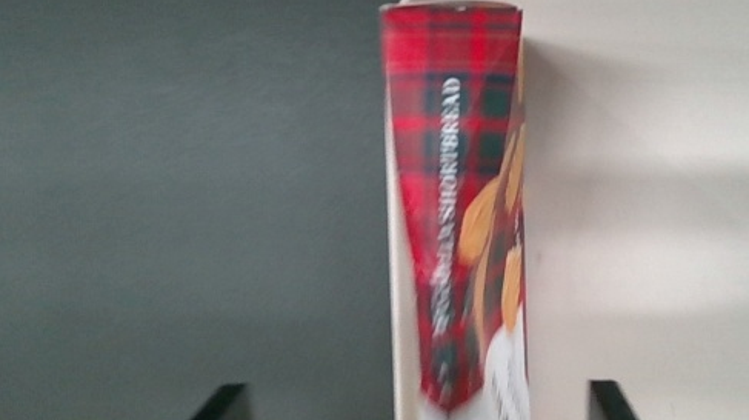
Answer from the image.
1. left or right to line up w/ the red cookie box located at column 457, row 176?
Right.
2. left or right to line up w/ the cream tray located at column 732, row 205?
Right.
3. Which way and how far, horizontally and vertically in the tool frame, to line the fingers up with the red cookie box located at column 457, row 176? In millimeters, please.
12 millimeters to the right, 57 millimeters up.
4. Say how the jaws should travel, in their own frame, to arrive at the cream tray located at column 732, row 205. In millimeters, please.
138 millimeters to the right, 31 millimeters up, 115 millimeters forward.
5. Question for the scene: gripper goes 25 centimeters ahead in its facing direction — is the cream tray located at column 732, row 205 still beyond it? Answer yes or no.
No.
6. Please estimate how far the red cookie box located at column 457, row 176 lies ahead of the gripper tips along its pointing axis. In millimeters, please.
15 millimeters.
